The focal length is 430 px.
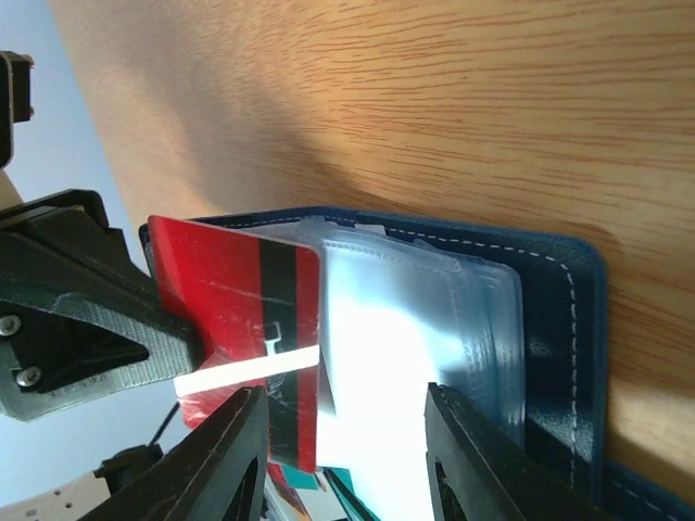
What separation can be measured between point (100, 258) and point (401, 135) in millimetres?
113

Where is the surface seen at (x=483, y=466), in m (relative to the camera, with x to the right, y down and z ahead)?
(0.020, 0.030, 0.061)

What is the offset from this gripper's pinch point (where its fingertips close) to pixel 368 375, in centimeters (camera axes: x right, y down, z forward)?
(0.6, -0.2, 2.1)

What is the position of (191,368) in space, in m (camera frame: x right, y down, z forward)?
(-0.047, 0.034, 0.132)

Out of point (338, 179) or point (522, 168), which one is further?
point (338, 179)

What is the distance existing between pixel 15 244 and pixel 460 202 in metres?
0.14

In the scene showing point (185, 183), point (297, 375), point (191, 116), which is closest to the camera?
point (297, 375)

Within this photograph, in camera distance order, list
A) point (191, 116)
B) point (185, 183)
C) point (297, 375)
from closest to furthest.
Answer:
point (297, 375), point (191, 116), point (185, 183)

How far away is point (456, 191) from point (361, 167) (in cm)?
3.0

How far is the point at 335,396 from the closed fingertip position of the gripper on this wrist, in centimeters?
4.2

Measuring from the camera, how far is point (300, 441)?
139mm

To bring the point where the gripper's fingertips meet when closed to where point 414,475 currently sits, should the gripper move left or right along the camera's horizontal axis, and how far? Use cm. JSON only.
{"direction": "right", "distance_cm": 1.9}

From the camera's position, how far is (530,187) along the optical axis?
0.07m

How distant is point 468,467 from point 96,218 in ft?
0.61

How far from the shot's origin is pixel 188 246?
0.12 m

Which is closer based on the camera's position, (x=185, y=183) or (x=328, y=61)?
(x=328, y=61)

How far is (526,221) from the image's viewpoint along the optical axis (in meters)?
0.07

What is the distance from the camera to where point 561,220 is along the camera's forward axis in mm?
65

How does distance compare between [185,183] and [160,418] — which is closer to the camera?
[185,183]

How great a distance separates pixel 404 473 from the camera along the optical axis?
0.12 m

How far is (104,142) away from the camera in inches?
20.39

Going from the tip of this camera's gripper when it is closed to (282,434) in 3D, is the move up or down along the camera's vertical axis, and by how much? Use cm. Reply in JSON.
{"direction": "down", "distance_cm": 2.4}

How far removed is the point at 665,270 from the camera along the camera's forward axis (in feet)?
0.18

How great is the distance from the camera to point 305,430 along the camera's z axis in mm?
137

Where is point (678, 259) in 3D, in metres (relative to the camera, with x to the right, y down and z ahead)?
(0.042, 0.000, 0.054)
